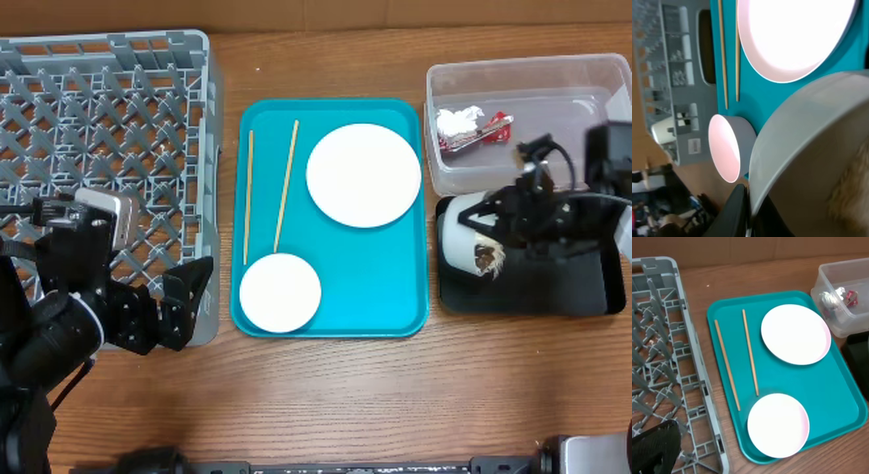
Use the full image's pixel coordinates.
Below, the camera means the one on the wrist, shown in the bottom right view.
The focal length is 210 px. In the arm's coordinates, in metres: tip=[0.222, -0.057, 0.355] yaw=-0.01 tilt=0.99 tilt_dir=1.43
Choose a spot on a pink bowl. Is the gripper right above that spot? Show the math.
Pink bowl: at (777, 425)
Spot straight below the gripper: (741, 465)
Error right in the image ≈ 0.066 m
Error up in the image ≈ 0.079 m
Image right, in the arm's axes = (cos(yaw), sin(yaw)) = (cos(-0.01), sin(-0.01)) = (1.000, -0.010)
Image up, in the arm's axes = (-sin(yaw), cos(yaw)) = (0.010, 1.000)
Move = error right × image right + error up × image up = 0.066 × (1.000, -0.010) + 0.079 × (0.010, 1.000) = (0.067, 0.078) m
Target = tip + move = (0.222, -0.057) + (0.067, 0.078) = (0.289, 0.021) m
Length of the move = √(0.067² + 0.078²) = 0.103 m
Lined up (within 0.02 m)? 0.103 ≥ 0.02, so no
